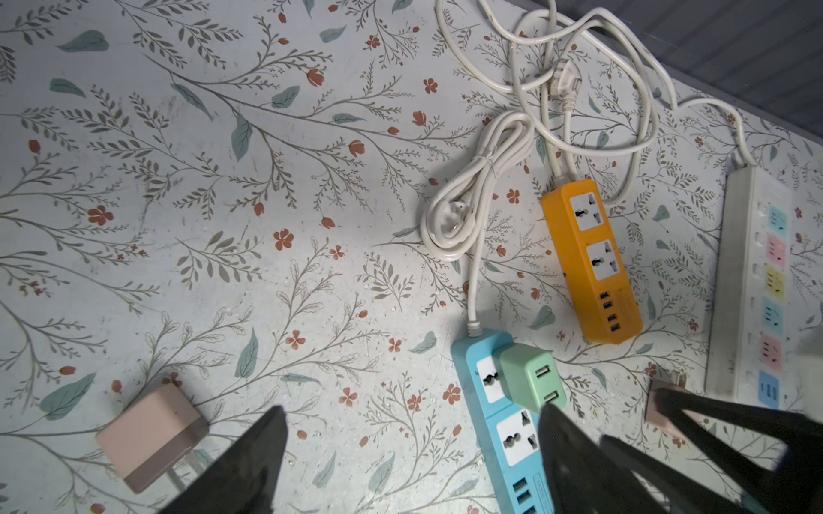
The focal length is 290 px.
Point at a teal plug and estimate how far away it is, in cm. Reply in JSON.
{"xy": [530, 377], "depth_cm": 20.7}
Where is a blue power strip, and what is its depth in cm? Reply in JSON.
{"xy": [518, 482], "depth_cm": 24.3}
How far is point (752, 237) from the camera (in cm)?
36.4
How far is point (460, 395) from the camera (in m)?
0.268
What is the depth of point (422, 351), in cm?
26.4
